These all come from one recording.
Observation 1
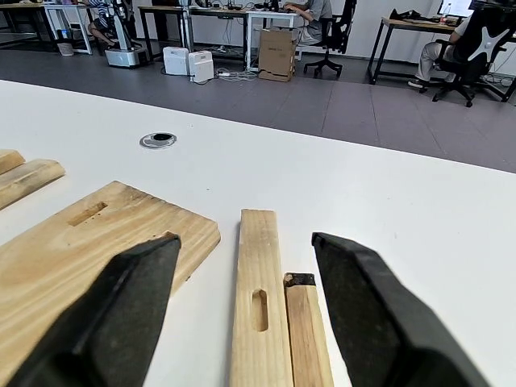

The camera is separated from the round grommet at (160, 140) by 374 mm.
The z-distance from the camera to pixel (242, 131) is 401 mm.
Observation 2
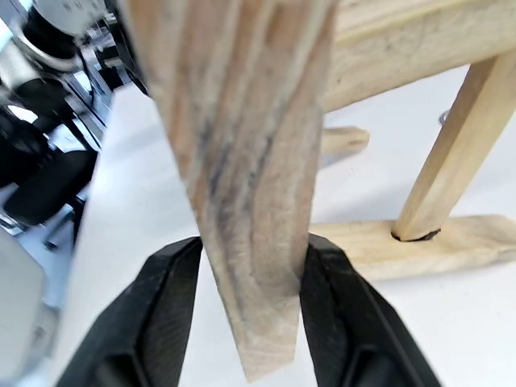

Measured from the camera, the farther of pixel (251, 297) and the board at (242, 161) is pixel (251, 297).
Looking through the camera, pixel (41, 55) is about 279 mm away.
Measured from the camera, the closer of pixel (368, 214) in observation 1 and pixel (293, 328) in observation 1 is pixel (293, 328) in observation 1.
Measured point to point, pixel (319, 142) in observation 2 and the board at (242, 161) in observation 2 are 20 mm apart.
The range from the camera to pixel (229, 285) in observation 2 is 82 mm.
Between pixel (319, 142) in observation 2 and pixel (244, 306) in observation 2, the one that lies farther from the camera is pixel (244, 306) in observation 2.
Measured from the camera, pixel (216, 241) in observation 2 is 70 mm away.
